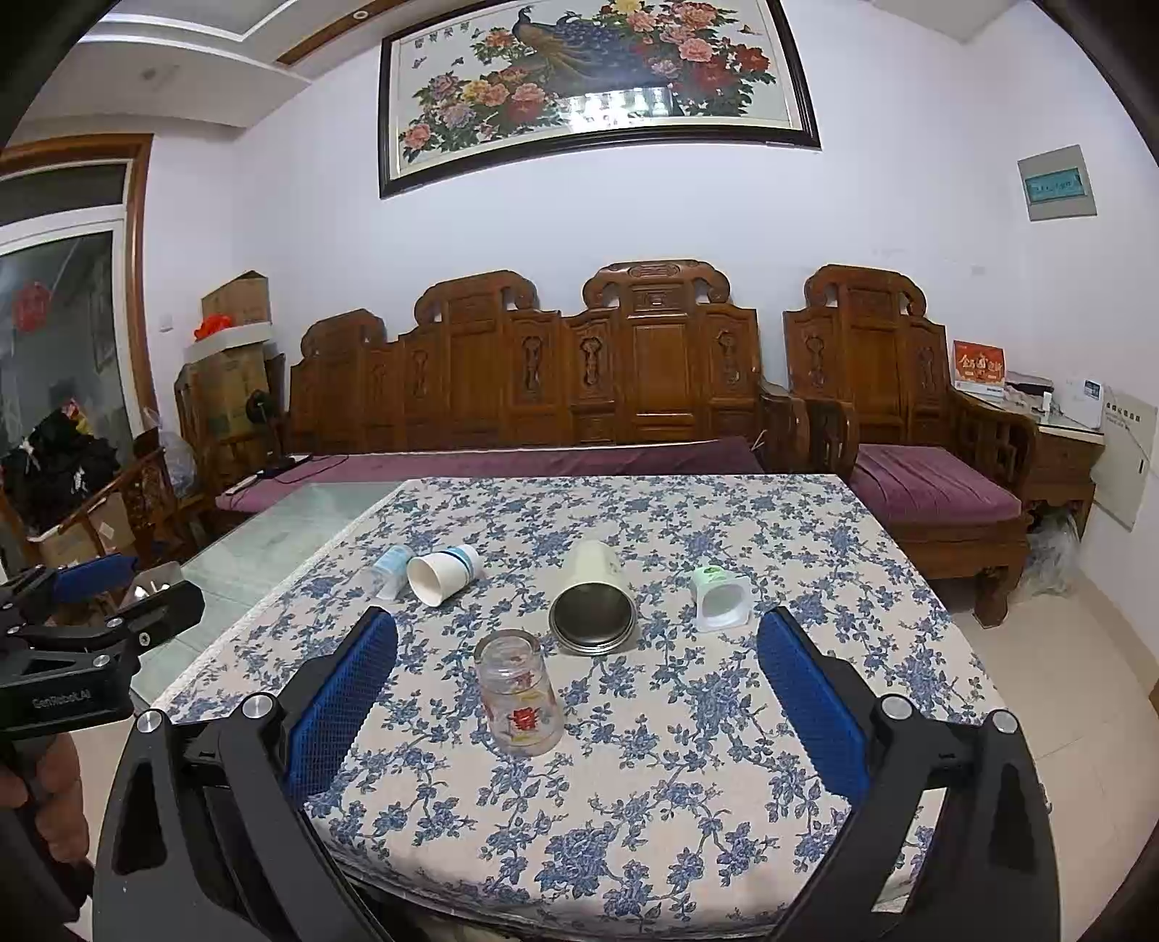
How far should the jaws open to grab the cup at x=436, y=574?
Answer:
Roughly 0.060 metres.
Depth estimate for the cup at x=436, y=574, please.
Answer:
Roughly 0.534 metres.
